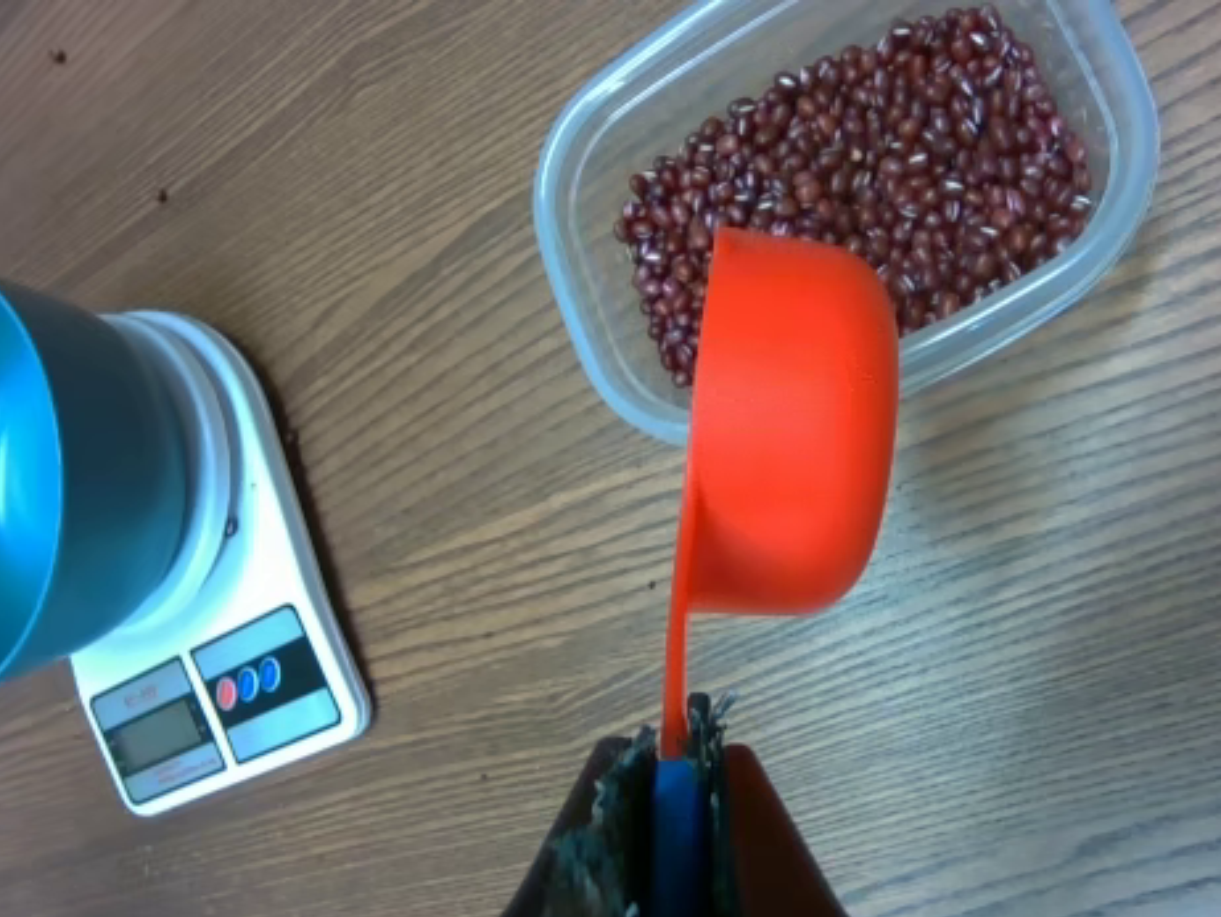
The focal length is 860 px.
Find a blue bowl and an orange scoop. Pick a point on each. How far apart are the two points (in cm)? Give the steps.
Blue bowl: at (25, 471), depth ≈ 38.8 cm
Orange scoop: at (794, 405), depth ≈ 11.3 cm
Difference across the image ≈ 32.1 cm
Depth difference = 38.8 - 11.3 = 27.5 cm
Straight-line distance = √(difference across the image² + depth difference²) = √(32.1² + 27.5²) = 42.3 cm
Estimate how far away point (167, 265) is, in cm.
41.7
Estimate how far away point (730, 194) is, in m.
0.263
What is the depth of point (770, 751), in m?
0.303
